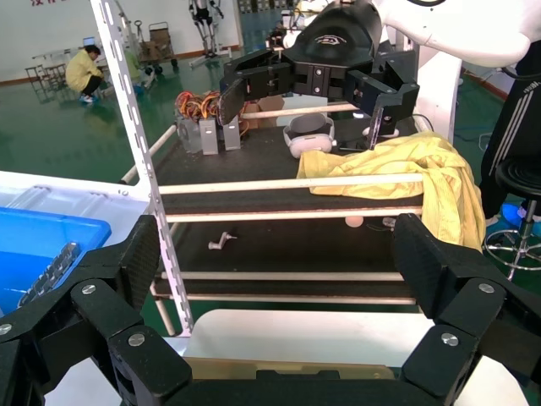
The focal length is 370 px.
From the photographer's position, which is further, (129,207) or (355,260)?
(355,260)

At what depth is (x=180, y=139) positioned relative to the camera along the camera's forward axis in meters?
1.770

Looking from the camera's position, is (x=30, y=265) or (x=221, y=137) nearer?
(x=30, y=265)

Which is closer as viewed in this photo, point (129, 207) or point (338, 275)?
point (129, 207)

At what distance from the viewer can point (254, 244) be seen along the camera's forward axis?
5.329 feet

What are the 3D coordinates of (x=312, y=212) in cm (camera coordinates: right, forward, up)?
(12.9, 115.8, -3.1)

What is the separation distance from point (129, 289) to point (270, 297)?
132.2 cm

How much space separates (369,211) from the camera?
114.5 cm

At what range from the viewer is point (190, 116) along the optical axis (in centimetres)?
161.5

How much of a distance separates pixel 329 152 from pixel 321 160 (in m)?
0.114

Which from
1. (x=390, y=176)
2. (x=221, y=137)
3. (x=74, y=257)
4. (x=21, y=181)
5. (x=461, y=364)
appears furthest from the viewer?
(x=221, y=137)

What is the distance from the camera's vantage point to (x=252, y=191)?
1242 millimetres

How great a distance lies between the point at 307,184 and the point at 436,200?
14.89 inches

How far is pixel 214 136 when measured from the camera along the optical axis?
1601mm

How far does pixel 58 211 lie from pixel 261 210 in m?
0.647

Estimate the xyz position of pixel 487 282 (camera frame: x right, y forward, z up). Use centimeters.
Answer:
(6.2, 10.8, -2.3)

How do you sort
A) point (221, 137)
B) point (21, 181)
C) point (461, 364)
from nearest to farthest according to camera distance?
point (461, 364), point (21, 181), point (221, 137)

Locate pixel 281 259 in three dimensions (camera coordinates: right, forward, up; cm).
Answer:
(4.2, 152.6, -23.3)

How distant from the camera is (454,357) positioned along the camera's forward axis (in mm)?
80

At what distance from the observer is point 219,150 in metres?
1.631

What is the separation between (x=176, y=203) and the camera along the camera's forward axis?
4.146 feet

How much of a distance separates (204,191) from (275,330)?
23.70 inches

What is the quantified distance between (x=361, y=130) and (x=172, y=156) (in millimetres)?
826
